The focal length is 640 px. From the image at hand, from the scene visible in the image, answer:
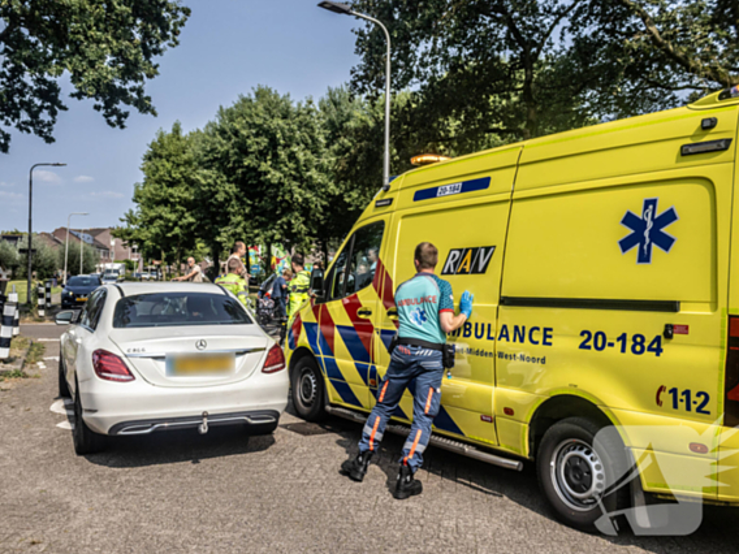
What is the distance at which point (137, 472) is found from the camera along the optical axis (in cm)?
497

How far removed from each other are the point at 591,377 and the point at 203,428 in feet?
9.80

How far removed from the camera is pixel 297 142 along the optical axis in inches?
1163

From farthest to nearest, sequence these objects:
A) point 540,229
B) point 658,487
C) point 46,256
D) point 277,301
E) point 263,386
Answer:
1. point 46,256
2. point 277,301
3. point 263,386
4. point 540,229
5. point 658,487

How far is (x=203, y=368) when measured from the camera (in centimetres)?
513

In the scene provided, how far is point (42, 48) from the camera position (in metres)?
15.2

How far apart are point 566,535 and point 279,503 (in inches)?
72.3

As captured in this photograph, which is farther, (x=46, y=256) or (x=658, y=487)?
(x=46, y=256)

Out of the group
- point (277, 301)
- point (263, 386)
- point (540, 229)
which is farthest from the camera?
point (277, 301)

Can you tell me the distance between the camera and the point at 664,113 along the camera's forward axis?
3822 millimetres

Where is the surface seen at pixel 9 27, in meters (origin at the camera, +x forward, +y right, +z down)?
(15.81, -9.15, -6.34)

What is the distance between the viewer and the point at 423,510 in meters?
4.31

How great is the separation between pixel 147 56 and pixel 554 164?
666 inches

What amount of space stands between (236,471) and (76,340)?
6.96 ft

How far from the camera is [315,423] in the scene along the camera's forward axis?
22.1 ft

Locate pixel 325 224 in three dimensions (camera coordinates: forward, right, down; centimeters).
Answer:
(3117, -214, -257)

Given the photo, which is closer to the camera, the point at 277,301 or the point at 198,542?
the point at 198,542

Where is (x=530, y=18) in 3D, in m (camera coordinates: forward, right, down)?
(16.38, 4.07, -6.57)

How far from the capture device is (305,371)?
274 inches

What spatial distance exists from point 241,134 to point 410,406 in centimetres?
2581

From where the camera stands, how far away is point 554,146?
4.36 m

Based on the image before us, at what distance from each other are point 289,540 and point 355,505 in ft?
2.42

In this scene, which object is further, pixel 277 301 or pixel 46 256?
pixel 46 256
